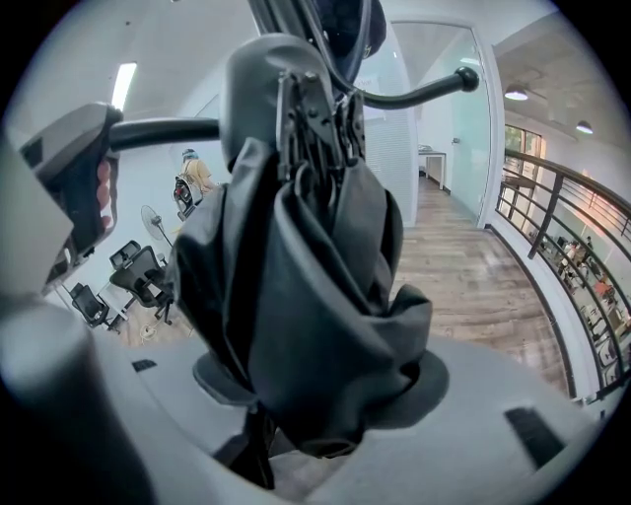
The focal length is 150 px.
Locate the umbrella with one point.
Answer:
[305, 296]

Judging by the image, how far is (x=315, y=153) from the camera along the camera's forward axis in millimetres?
92

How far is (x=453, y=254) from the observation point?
115.3cm

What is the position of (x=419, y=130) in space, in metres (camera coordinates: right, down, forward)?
(2.253, -2.610, 2.382)

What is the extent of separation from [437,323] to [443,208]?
1906mm

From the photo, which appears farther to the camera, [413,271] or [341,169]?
[413,271]

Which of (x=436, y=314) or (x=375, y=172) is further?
(x=375, y=172)

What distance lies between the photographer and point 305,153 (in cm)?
9.0

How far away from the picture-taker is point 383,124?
1159 millimetres

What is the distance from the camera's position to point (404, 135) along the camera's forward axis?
115.1cm

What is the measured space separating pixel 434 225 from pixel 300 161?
2113 millimetres

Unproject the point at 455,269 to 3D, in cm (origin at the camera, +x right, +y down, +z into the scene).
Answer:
(121.8, 19.1, 102.2)

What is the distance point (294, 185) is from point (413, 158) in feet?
5.888

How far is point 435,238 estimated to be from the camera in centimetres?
140.4

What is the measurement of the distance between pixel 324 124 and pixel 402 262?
4.722 feet

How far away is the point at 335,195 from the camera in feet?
0.306

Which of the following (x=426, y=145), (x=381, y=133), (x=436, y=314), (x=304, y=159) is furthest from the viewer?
(x=426, y=145)

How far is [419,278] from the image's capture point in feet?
3.548
